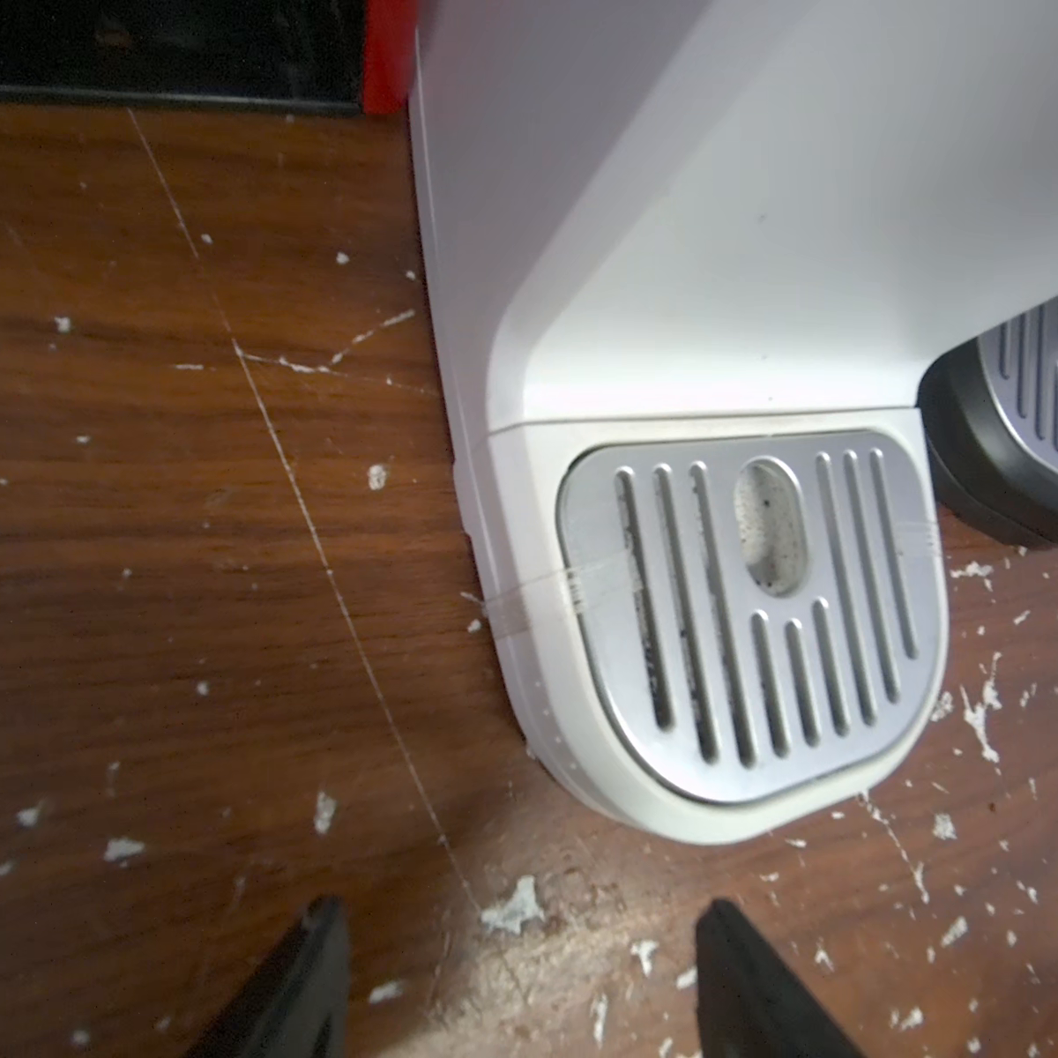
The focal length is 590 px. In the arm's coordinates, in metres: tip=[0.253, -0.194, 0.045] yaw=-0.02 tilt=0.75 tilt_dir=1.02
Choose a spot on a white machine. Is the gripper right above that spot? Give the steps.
White machine: at (722, 322)
Going straight down, the gripper lands at: (458, 853)
Gap right in the image ≈ 0.033 m
Gap up in the image ≈ 0.092 m
Image right, in the arm's axes = (cos(yaw), sin(yaw)) = (cos(-0.02), sin(-0.02)) = (1.000, -0.020)
Image up, in the arm's axes = (-sin(yaw), cos(yaw)) = (0.020, 1.000)
Move = gap right · image right + gap up · image up = 0.033 · (1.000, -0.020) + 0.092 · (0.020, 1.000) = (0.035, 0.091) m
New position = tip + move = (0.253, -0.194) + (0.035, 0.091) = (0.288, -0.103) m
Length of the move = √(0.035² + 0.091²) = 0.097 m
Lined up (within 0.02 m)? 0.097 ≥ 0.02, so no
